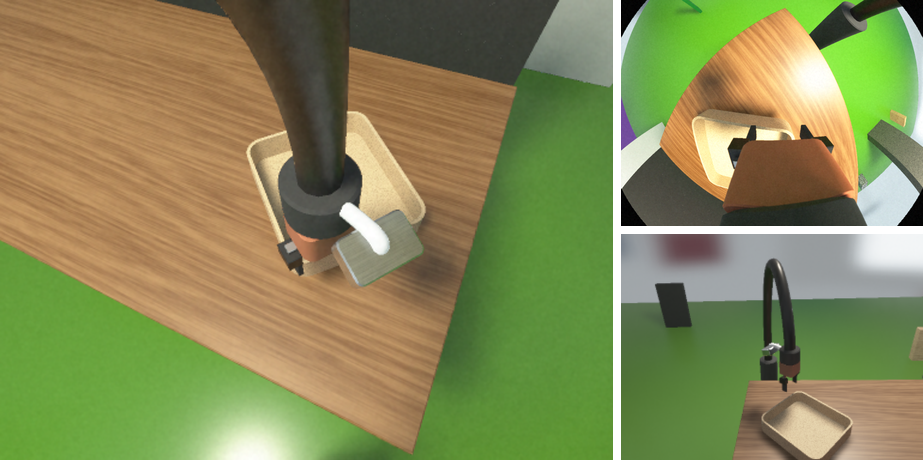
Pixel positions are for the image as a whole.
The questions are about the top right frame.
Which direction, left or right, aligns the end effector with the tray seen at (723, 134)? Left
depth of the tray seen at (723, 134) Approx. 22.6 cm
